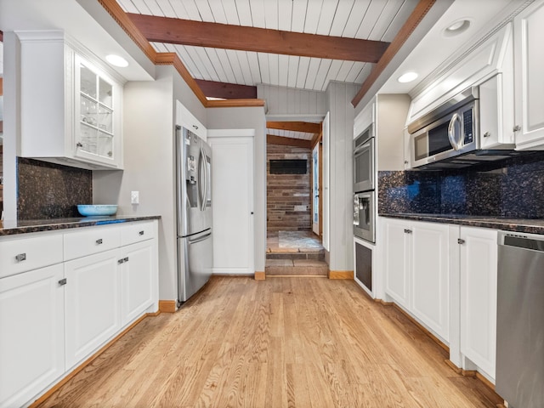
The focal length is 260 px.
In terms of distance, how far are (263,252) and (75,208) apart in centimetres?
212

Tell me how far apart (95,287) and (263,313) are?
4.48ft

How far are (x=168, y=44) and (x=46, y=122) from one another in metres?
1.90

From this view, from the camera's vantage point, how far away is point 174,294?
2.41 m

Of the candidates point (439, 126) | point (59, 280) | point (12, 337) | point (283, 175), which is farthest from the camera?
point (283, 175)

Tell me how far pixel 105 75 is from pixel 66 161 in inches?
31.1

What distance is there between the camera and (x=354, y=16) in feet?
7.51

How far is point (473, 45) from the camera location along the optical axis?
1725 mm

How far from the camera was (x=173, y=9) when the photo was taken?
243 centimetres

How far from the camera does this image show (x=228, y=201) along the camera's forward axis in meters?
3.51

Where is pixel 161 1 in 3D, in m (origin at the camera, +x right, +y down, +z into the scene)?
(-0.99, -1.80, 2.30)

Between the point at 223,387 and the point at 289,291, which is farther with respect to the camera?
the point at 289,291

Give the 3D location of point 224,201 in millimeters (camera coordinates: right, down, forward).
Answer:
(-640, -40, 3514)

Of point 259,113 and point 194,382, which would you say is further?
point 259,113

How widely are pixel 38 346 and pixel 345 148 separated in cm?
335

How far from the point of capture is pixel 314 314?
7.68ft

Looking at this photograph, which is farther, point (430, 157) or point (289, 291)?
point (289, 291)

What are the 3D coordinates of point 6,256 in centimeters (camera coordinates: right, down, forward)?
(-110, 22, 107)

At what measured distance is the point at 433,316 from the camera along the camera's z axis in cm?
178

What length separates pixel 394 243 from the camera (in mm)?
2342

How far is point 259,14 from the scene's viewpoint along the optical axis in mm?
2377

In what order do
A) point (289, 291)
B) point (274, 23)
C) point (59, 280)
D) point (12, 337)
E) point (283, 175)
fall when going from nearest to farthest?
point (12, 337) < point (59, 280) < point (274, 23) < point (289, 291) < point (283, 175)

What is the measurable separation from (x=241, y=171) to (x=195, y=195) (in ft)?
3.06
